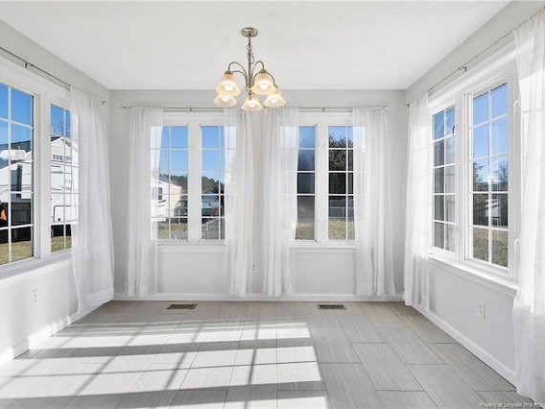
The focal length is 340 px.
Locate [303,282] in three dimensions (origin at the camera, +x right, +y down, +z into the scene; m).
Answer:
(0.41, 1.03, 4.53)

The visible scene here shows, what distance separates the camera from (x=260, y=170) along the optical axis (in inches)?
176

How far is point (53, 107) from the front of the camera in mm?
3600

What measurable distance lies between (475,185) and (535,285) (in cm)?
126

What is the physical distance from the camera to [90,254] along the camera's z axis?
3932 millimetres

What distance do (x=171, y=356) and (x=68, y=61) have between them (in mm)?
3130

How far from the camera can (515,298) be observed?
2.27 m

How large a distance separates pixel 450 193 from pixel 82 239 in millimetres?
3968

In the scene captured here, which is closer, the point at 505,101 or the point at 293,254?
the point at 505,101

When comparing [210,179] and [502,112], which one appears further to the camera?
[210,179]

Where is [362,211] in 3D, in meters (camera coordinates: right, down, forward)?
(1.16, 0.09, 4.43)

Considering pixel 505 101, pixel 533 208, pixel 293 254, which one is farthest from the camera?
pixel 293 254

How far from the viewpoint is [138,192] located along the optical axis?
4.41m

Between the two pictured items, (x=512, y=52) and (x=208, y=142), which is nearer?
(x=512, y=52)

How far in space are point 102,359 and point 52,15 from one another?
9.06 ft

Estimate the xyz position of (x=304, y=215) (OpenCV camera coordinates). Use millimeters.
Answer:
(428, 146, 4563)

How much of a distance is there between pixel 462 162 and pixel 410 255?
1.26 meters

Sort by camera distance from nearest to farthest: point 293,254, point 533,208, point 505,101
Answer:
point 533,208 < point 505,101 < point 293,254

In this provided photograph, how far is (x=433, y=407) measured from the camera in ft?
7.15

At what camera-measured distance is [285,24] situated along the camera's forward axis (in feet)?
9.12

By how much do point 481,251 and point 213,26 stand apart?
3.02 metres

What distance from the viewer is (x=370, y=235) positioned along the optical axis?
4.41 metres

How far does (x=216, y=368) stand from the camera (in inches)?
107
